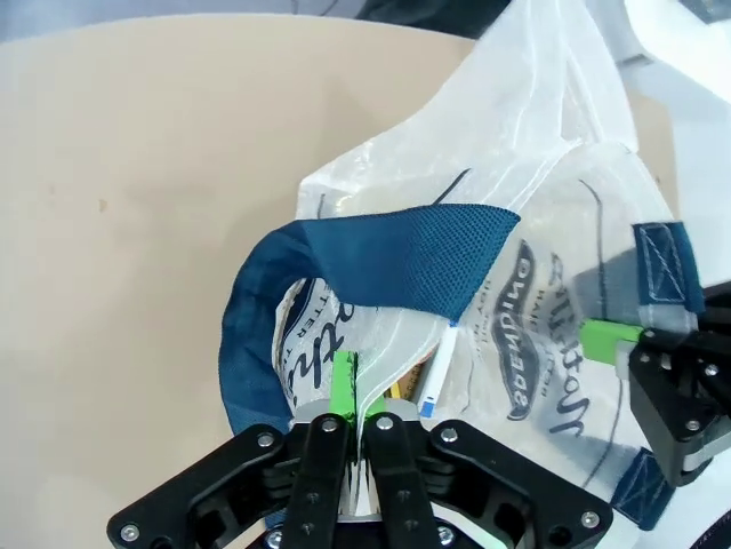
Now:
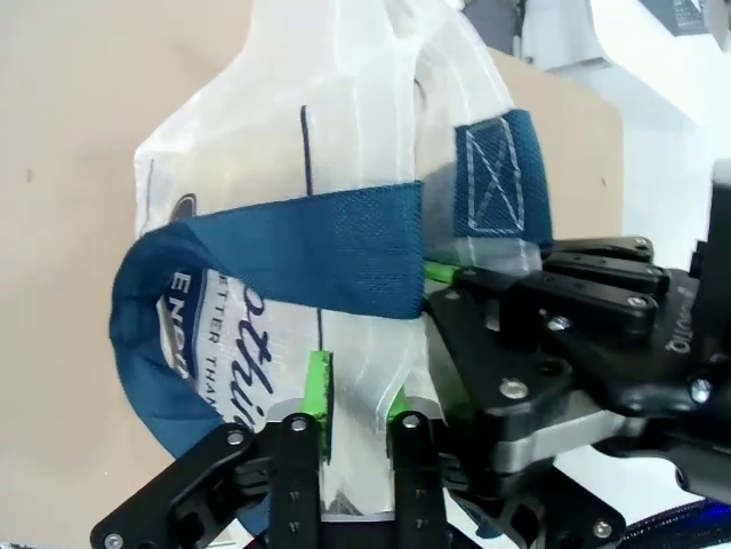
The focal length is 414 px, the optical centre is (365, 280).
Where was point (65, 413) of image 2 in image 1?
[146, 437]
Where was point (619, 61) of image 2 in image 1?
[660, 56]
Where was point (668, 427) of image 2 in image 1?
out of view
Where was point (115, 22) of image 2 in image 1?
[175, 58]
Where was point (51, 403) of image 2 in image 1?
[132, 428]
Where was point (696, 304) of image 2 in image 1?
on the gripper
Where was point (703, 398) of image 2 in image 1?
out of view
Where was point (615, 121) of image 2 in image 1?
[663, 118]
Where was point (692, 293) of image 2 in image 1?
out of view
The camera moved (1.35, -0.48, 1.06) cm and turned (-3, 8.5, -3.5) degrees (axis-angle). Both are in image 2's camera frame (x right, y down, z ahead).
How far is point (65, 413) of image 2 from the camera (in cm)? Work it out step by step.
Match in image 1: (146, 437)
Lens distortion: too large to triangulate
Depth by eye ≈ 30.5 cm
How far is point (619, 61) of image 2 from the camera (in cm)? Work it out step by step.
Match in image 1: (660, 56)
Lens distortion: too large to triangulate
Depth by eye ≈ 60.6 cm
